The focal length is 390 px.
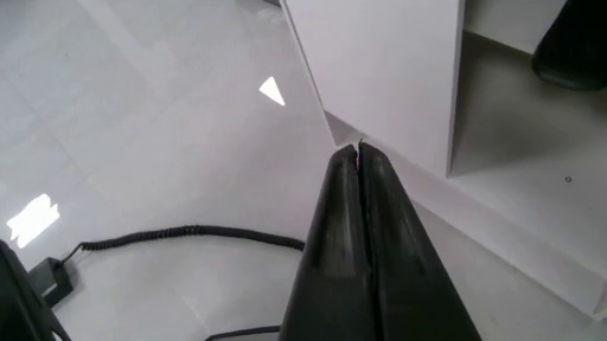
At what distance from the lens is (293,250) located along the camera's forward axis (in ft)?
2.167

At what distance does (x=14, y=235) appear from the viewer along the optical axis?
876 millimetres

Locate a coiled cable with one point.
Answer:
[189,232]

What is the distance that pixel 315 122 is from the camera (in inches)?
31.27

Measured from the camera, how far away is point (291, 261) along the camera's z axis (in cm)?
65.3
